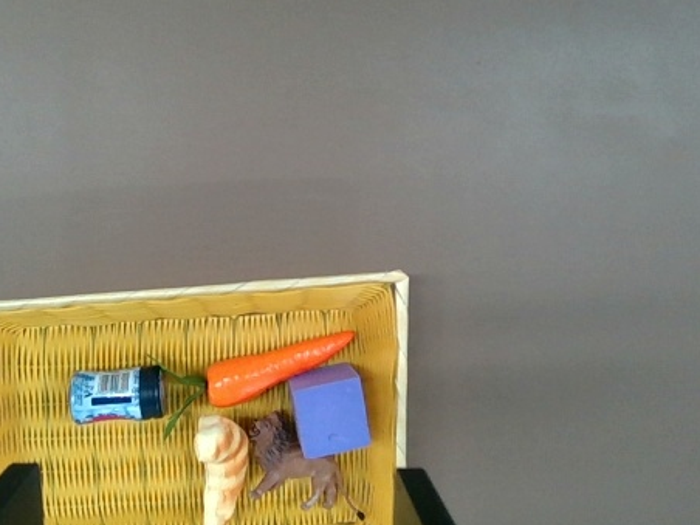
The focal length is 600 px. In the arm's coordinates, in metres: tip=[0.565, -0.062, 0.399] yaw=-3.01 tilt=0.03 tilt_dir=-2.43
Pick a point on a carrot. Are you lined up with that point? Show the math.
Carrot: at (237, 380)
Going straight down, the gripper lands at: (236, 295)
Offset right in the picture ≈ -0.001 m
Offset up in the picture ≈ -0.081 m
Picture right, in the arm's axes = (cos(yaw), sin(yaw)) = (cos(-3.01), sin(-3.01)) = (-0.991, -0.131)
Picture up, in the arm's axes = (-sin(yaw), cos(yaw)) = (0.131, -0.991)
Move = offset right × picture right + offset up × picture up = -0.001 × (-0.991, -0.131) + (-0.081) × (0.131, -0.991) = (-0.010, 0.080) m
Goal = tip + move = (0.565, -0.062) + (-0.010, 0.080) = (0.555, 0.018) m
Distance to move = √((-0.010)² + 0.080²) = 0.081 m
Lined up (within 0.02 m)? 0.081 ≥ 0.02, so no
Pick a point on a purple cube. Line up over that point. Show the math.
Purple cube: at (327, 392)
Going straight down, the gripper lands at: (236, 295)
Offset right in the picture ≈ 0.076 m
Offset up in the picture ≈ -0.086 m
Picture right, in the arm's axes = (cos(yaw), sin(yaw)) = (cos(-3.01), sin(-3.01)) = (-0.991, -0.131)
Picture up, in the arm's axes = (-sin(yaw), cos(yaw)) = (0.131, -0.991)
Move = offset right × picture right + offset up × picture up = 0.076 × (-0.991, -0.131) + (-0.086) × (0.131, -0.991) = (-0.087, 0.075) m
Goal = tip + move = (0.565, -0.062) + (-0.087, 0.075) = (0.478, 0.013) m
Distance to move = √((-0.087)² + 0.075²) = 0.115 m
Lined up before moving (within 0.02 m)? 0.115 ≥ 0.02, so no
